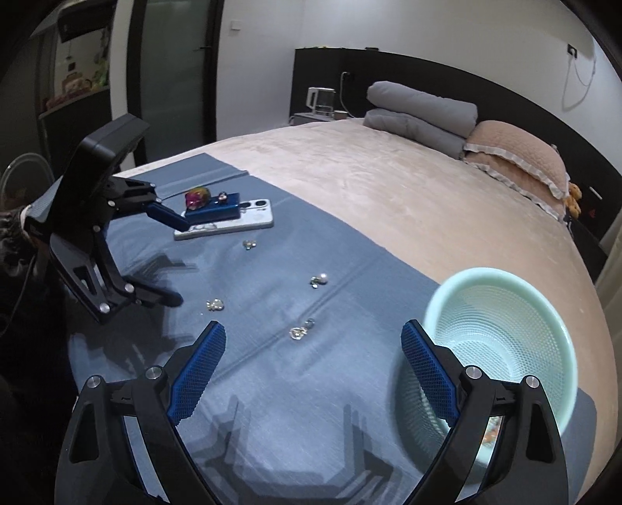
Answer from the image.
Q: What distance separates point (318, 399) from point (414, 287) in centimeters? Return JSON.
A: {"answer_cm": 18.6}
Q: Please report the distance between the lens and point (270, 349). (Unit: centimeters) Return JSON.
A: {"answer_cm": 21.2}
Q: Farther one, point (414, 287) or point (230, 80)? Return JSON.
A: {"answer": "point (230, 80)"}
Q: Looking at this photo, what's the depth of point (410, 227) in centimeters? Return JSON.
A: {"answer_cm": 38.8}
Q: What's the length of the vector from point (230, 80) to point (272, 110) in centimeters? Return JSON.
A: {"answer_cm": 54.3}
